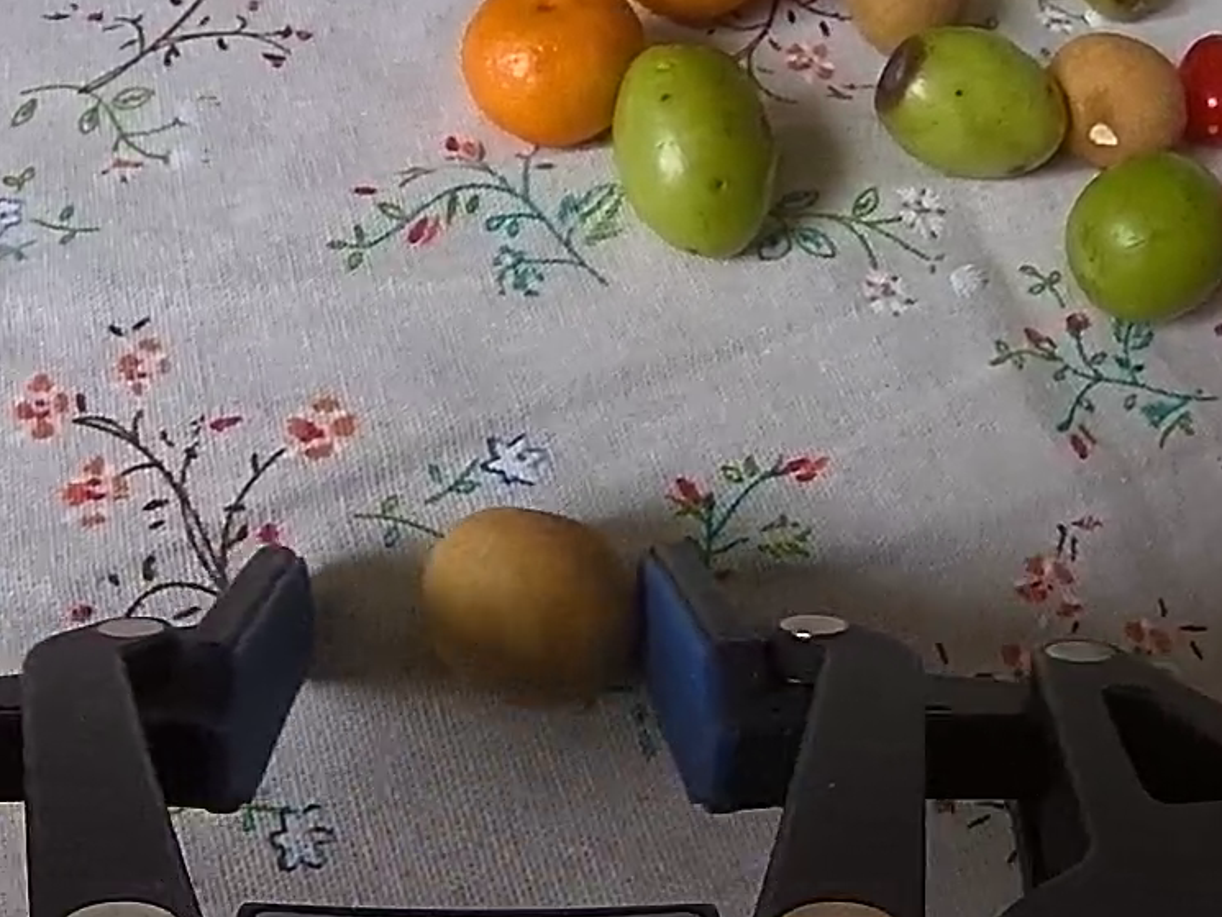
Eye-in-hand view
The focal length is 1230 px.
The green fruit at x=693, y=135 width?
27 millimetres.
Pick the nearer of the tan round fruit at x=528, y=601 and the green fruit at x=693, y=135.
The tan round fruit.
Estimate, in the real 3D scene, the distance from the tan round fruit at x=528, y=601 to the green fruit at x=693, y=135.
87 millimetres.
